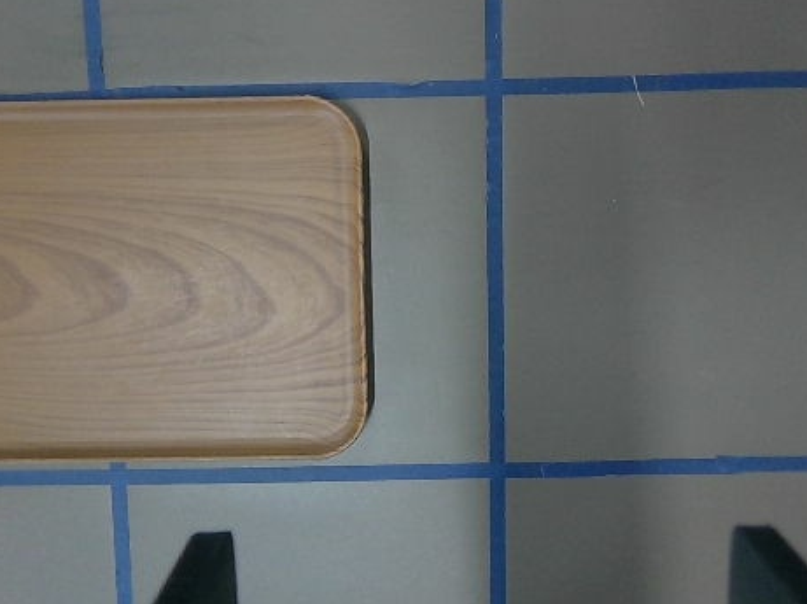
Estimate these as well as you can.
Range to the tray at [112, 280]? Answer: 50.8 centimetres
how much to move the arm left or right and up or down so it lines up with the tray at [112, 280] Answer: 20.4 centimetres to the left, then 0.4 centimetres up
